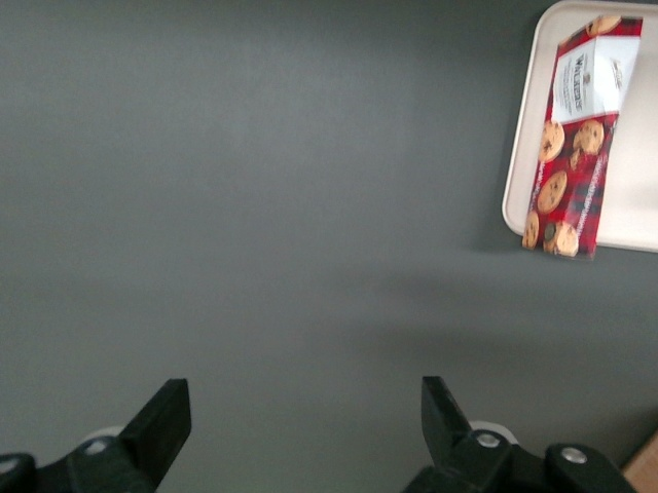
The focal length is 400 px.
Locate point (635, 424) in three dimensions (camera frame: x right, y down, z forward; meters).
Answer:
(0.404, 0.230, 0.528)

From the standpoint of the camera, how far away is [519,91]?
47.0 cm

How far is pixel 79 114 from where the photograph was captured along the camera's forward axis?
0.519 meters

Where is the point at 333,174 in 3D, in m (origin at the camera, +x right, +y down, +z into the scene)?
(0.002, -0.098, 0.504)

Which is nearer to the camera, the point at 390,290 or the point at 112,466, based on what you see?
the point at 112,466

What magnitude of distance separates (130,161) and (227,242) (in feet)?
0.549

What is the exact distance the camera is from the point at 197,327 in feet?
1.835

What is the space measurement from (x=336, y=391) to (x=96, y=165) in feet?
1.473

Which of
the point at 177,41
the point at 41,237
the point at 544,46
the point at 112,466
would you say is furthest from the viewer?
the point at 41,237

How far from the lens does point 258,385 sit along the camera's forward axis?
0.567 meters

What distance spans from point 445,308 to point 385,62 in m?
0.317

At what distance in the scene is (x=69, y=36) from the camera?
50.2cm

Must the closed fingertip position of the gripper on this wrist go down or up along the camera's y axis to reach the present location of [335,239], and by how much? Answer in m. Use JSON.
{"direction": "up", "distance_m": 0.068}

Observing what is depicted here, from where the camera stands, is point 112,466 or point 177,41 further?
point 177,41

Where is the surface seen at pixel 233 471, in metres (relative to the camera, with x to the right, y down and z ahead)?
(-0.148, 0.332, 0.598)

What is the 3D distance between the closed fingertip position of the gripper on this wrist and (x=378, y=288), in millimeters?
370

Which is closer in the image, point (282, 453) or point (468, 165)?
point (468, 165)

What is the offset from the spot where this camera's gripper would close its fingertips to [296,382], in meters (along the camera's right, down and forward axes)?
(-0.038, 0.132, 0.398)

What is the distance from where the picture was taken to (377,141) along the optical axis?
1.615 ft

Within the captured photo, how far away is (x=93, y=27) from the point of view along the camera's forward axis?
1.633 ft

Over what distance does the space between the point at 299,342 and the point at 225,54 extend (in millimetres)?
384

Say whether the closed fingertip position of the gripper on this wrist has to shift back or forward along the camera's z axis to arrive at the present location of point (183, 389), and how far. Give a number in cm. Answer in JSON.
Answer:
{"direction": "back", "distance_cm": 2.2}

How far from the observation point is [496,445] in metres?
0.100

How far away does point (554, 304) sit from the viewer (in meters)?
0.509

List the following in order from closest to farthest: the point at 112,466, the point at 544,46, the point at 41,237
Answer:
1. the point at 112,466
2. the point at 544,46
3. the point at 41,237

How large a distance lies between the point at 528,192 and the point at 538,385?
25.8 centimetres

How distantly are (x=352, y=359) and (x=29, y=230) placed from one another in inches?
19.12
